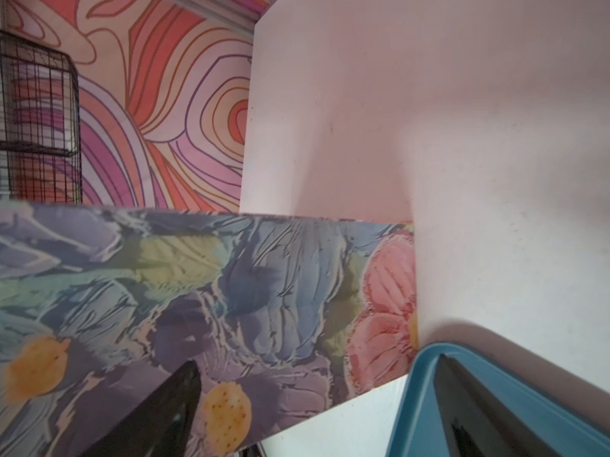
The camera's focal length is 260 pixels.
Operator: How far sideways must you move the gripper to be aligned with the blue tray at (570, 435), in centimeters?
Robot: right by 12.6
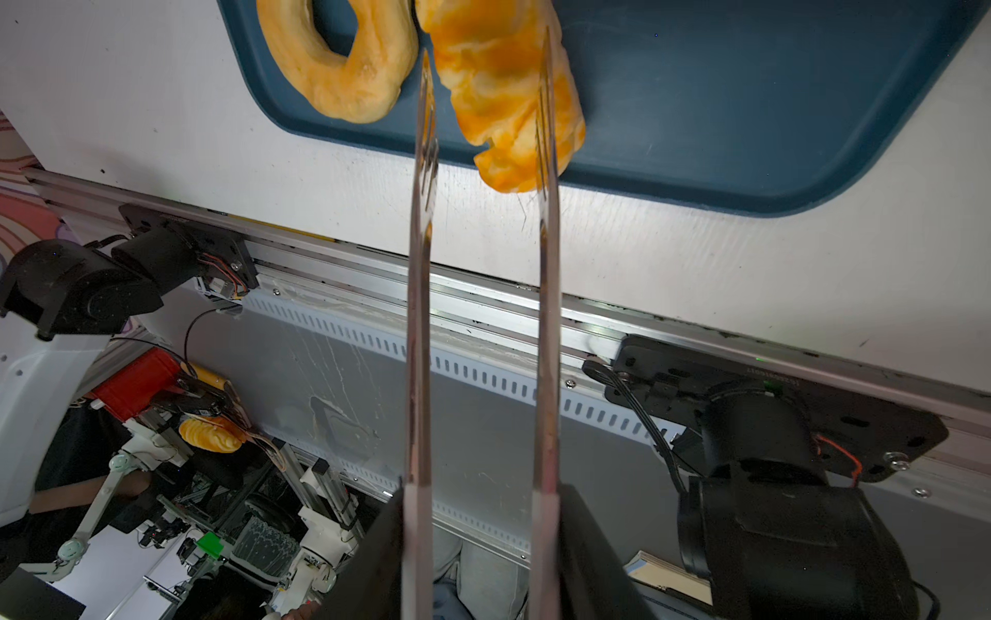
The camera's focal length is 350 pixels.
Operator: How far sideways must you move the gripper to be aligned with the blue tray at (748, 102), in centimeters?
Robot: right by 13.2
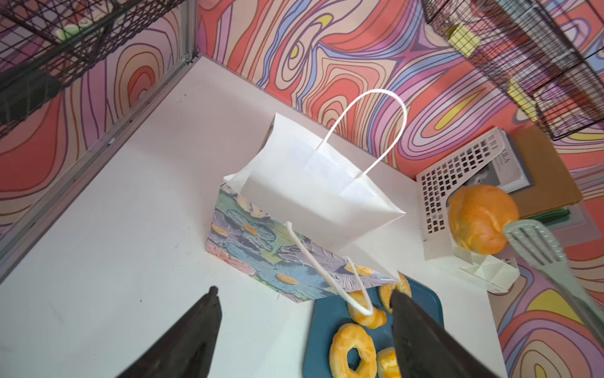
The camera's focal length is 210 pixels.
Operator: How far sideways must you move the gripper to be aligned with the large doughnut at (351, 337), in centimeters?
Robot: right by 9.4
